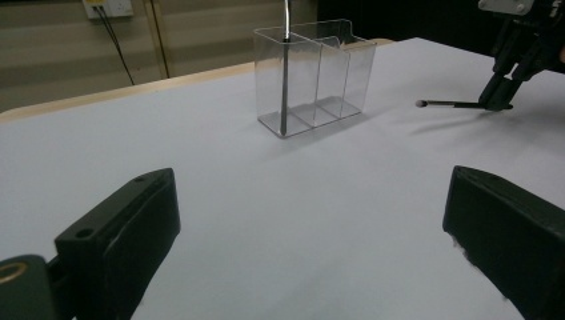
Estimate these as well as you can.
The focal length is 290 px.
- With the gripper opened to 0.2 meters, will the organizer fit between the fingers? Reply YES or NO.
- YES.
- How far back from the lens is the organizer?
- Around 0.294 meters.
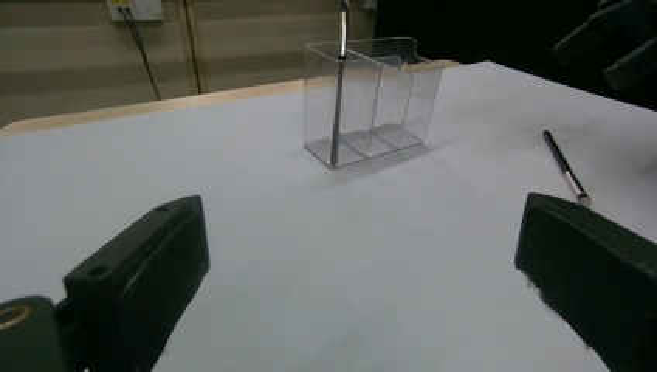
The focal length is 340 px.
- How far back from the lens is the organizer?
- Around 0.306 meters.
